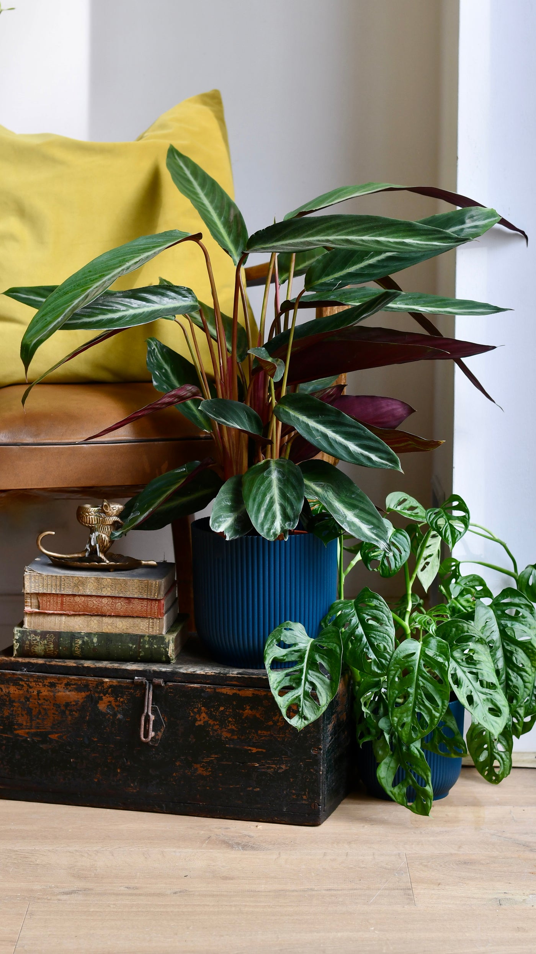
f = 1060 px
The breadth of the potted prayer plant at (273, 390) is about 0.6 m.
The rusty metal latch at (150, 714) appears at a camera distance of 1.3 m.
The span of the blue ribbed plant pot at (257, 590) from edge to edge is 0.2 m.
The range from the camera to the brass mouse figurine at (95, 541) is 1.4 m.
Of the rusty metal latch at (150, 714) and the green hardcover book at (103, 644), the object with the longer maximum extent is the green hardcover book.
Lengthwise, the red hardcover book at (98, 605) comes in at around 0.2 m.
